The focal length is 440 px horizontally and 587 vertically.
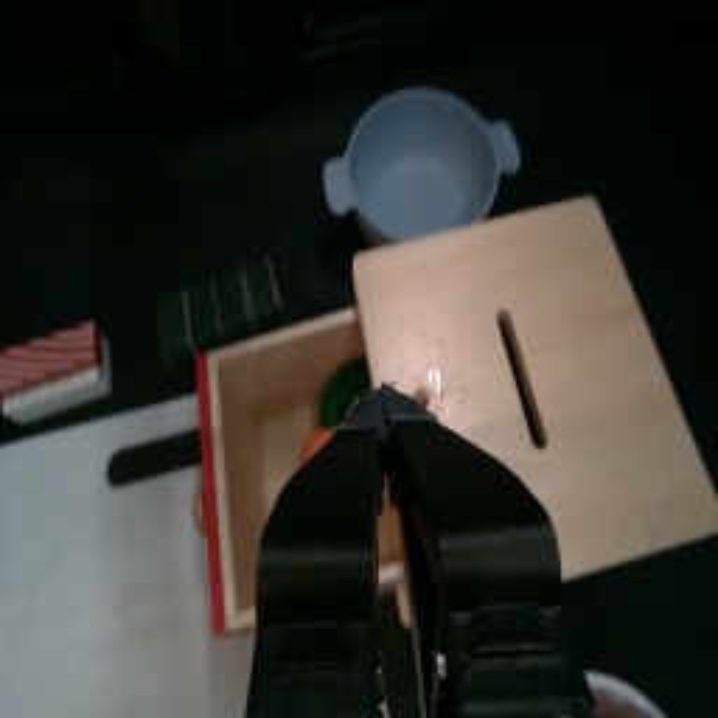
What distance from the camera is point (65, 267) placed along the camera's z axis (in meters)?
0.412

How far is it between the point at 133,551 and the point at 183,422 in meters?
0.077

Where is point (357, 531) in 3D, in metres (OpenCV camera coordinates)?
(-0.001, 0.022, 0.075)

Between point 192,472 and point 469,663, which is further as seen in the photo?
point 192,472

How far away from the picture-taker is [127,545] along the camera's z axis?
12.19 inches

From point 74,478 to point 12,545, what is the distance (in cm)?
5.0

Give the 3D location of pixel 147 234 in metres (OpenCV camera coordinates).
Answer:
(-0.208, -0.089, 0.425)

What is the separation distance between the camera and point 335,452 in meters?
0.100

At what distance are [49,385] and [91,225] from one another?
0.144 metres

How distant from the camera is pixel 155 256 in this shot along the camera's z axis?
41.4 centimetres

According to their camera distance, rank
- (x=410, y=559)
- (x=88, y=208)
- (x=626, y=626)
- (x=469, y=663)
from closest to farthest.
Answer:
(x=469, y=663), (x=410, y=559), (x=626, y=626), (x=88, y=208)

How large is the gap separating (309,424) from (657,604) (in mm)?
261

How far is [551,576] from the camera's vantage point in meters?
0.071

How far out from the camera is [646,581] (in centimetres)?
30.6

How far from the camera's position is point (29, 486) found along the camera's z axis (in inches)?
12.95

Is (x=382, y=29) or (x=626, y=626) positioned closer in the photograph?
(x=626, y=626)

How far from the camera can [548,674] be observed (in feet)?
0.215

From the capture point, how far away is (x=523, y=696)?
64 mm

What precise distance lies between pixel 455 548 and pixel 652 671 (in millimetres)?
305

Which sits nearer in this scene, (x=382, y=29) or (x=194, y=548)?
(x=194, y=548)

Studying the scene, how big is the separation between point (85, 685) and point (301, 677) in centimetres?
29.5

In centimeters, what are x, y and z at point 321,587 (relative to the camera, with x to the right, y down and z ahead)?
(-0.6, 2.8, 7.0)

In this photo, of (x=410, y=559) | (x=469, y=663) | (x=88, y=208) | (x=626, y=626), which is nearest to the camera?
(x=469, y=663)
